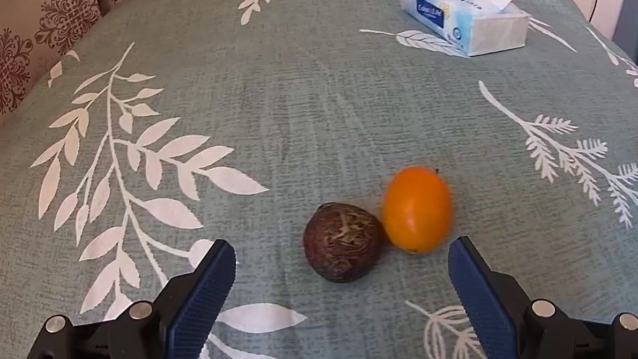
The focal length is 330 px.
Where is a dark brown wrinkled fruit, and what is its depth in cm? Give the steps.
Pixel: (343, 237)
Edges: (325, 278), (358, 207)
Size in the image = √((358 - 325)² + (278 - 207)²) = 78 px
Actual size ≈ 3.7 cm
Distance = focal length · actual size / size in the image = 330 · 3.7 / 78 = 15.7 cm
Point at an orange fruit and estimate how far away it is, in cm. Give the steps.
Pixel: (418, 201)
Edges: (409, 251), (426, 168)
Size in the image = √((426 - 409)² + (251 - 168)²) = 85 px
Actual size ≈ 4.1 cm
Distance = focal length · actual size / size in the image = 330 · 4.1 / 85 = 15.9 cm
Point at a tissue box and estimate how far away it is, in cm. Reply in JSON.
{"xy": [438, 0], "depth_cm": 29.1}
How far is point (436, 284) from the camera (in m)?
0.150
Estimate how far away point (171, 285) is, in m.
0.082
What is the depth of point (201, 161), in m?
0.202
